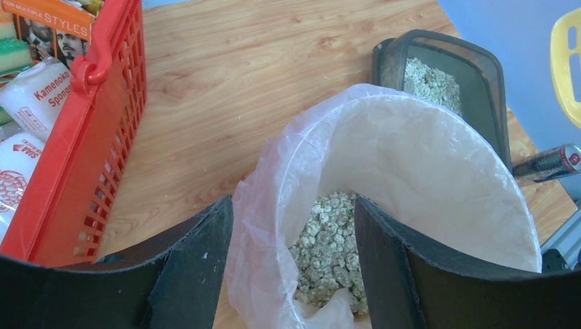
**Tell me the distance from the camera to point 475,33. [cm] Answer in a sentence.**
That's 74.2 cm.

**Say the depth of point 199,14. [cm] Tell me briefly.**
51.4 cm or so.

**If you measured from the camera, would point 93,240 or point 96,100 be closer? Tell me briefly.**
Closer: point 96,100

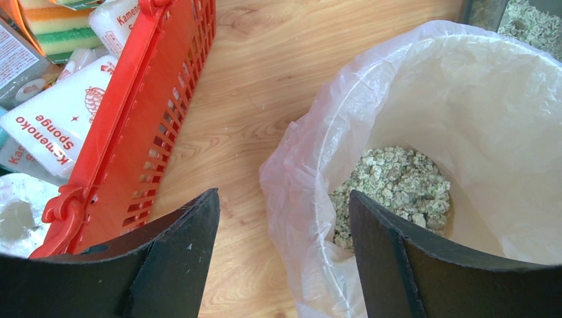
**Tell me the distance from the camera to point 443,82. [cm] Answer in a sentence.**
That's 25.7 cm.

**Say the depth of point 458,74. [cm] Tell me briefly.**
24.2 cm or so.

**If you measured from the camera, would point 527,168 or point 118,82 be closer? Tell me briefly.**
Closer: point 118,82

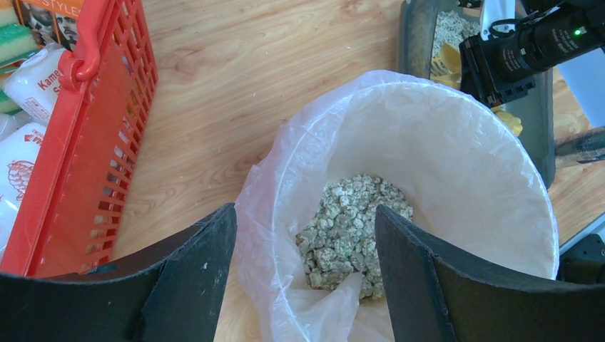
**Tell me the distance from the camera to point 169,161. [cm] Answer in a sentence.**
That's 43.0 cm.

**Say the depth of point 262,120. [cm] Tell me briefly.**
46.9 cm or so.

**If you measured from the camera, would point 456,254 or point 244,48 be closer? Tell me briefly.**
Closer: point 456,254

